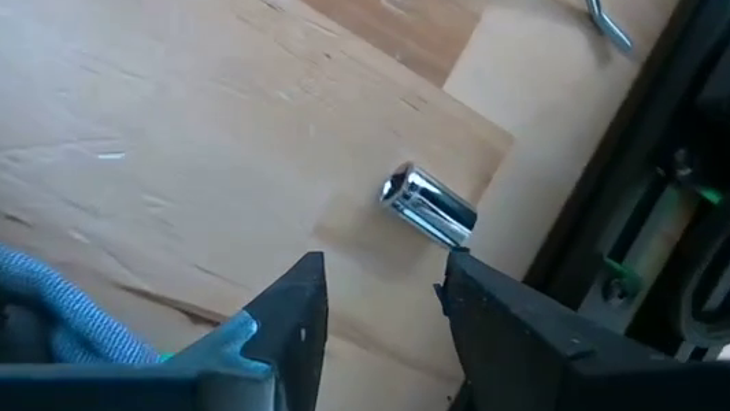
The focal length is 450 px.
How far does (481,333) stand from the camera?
0.085 m

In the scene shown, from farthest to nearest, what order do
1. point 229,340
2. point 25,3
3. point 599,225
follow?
point 599,225 > point 25,3 > point 229,340

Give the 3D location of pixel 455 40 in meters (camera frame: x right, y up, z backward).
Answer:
(0.028, 0.052, -0.140)

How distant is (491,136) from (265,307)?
10.3 centimetres

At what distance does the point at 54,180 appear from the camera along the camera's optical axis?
118 millimetres

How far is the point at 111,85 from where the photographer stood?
117 mm

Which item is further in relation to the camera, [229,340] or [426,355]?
[426,355]

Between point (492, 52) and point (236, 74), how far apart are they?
81 mm

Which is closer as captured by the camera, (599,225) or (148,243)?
(148,243)

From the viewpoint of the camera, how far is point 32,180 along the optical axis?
0.117m

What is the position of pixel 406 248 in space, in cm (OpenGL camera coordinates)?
(1.4, -1.4, -15.0)

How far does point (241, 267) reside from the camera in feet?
0.448

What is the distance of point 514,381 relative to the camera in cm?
7.3

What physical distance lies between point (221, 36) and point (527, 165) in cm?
10.7

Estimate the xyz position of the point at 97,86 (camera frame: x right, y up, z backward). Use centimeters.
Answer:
(-7.3, 3.2, -11.6)

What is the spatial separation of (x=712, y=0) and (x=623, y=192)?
0.234ft

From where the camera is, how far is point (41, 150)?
4.57 inches

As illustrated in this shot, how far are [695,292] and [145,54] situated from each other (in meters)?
0.191

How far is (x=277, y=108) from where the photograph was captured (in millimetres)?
130

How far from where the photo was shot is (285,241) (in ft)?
0.455

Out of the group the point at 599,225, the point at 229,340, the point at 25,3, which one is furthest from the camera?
the point at 599,225

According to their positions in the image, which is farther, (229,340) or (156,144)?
(156,144)

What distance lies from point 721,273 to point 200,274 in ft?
0.571
